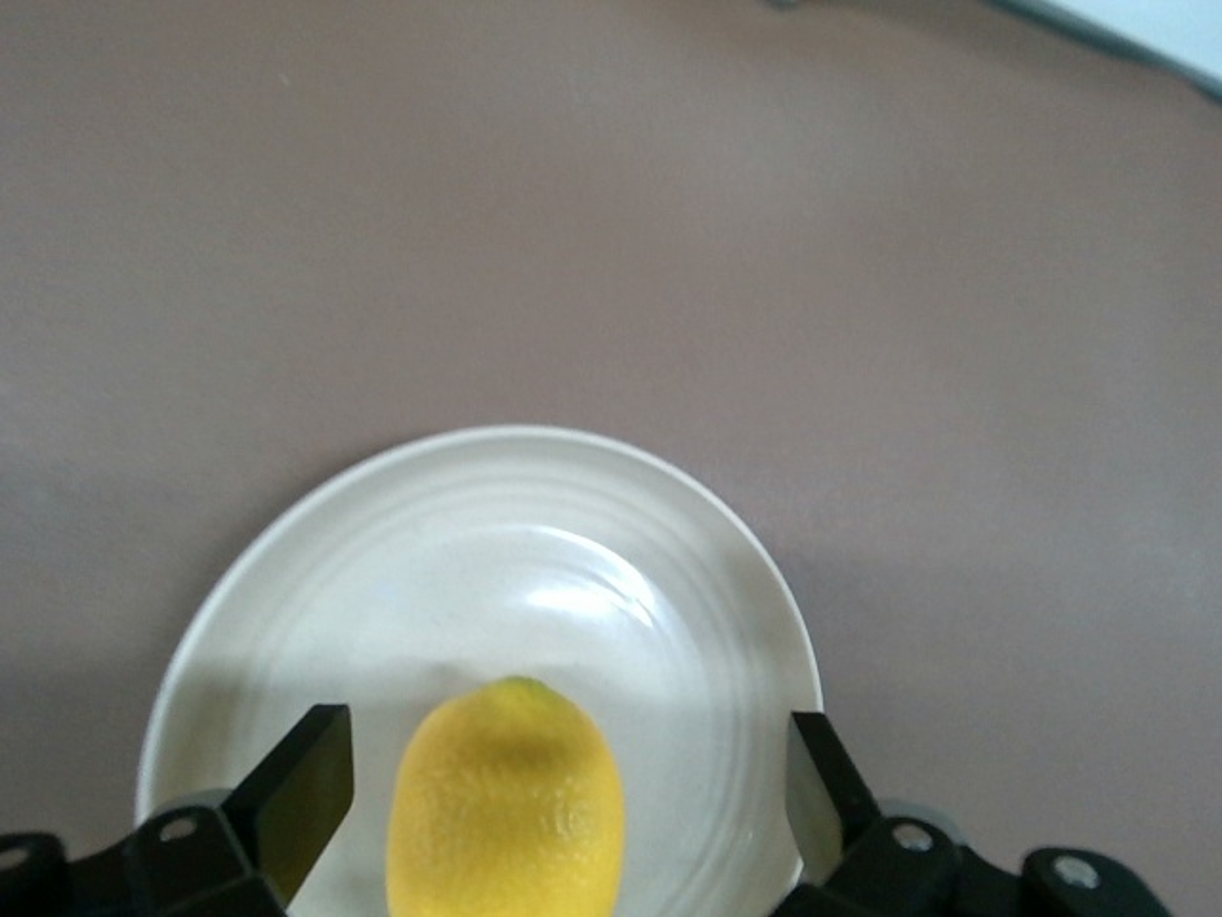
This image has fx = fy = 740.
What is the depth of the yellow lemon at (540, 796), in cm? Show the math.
Physical size ≈ 5.7 cm
Edge pixels: (394, 796), (623, 796)
Apparent size = 623 - 394 = 229 px
Depth = focal length · physical size / apparent size = 740 · 5.7 / 229 = 18.4 cm
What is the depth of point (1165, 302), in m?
0.343
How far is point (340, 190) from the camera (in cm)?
22.8
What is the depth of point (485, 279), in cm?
24.1
